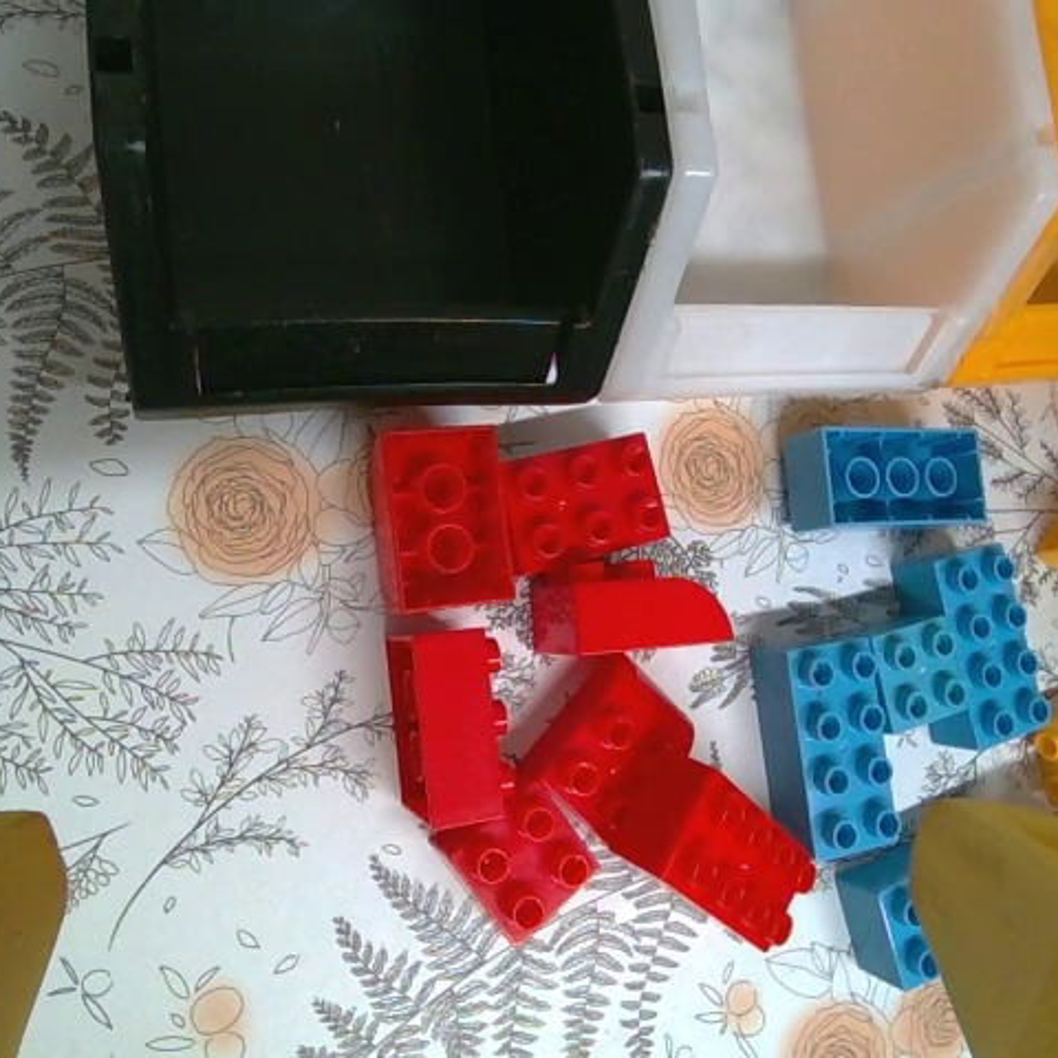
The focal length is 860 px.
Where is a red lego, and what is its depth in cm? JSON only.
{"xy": [587, 501], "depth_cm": 24.2}
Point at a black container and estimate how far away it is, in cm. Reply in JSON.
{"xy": [378, 199], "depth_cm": 24.8}
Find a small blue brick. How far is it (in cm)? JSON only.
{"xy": [818, 693], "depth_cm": 26.0}
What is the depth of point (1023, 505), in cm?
31.9
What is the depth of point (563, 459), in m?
0.24
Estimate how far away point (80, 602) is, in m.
0.22
